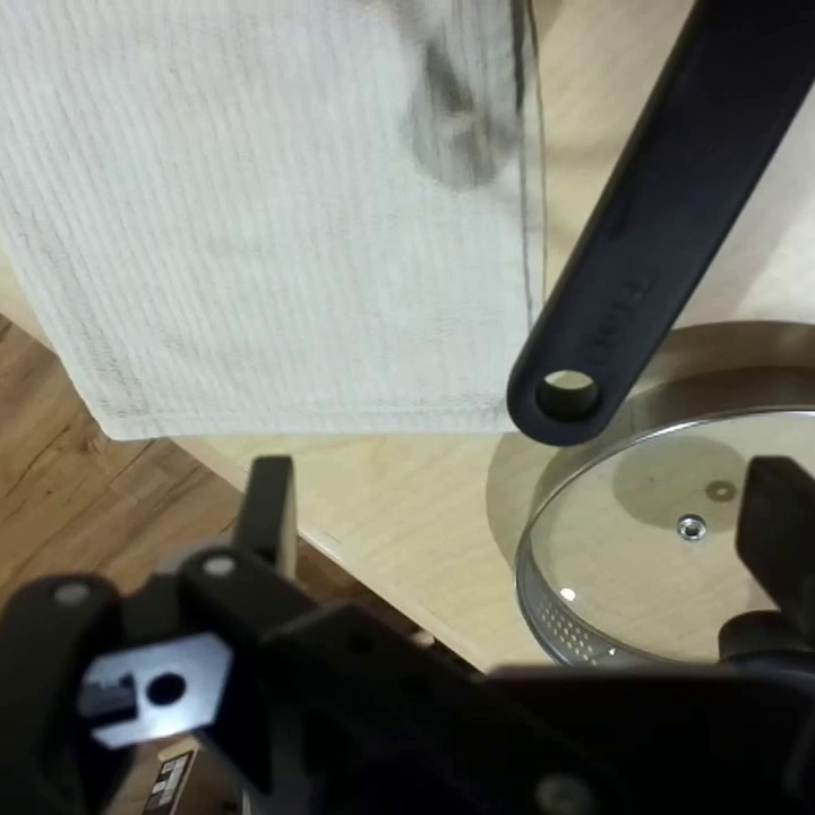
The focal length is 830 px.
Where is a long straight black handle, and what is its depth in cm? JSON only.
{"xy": [752, 49], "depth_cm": 18.5}
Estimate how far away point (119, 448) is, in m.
1.56
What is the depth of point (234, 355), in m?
0.36
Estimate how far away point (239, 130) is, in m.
0.29
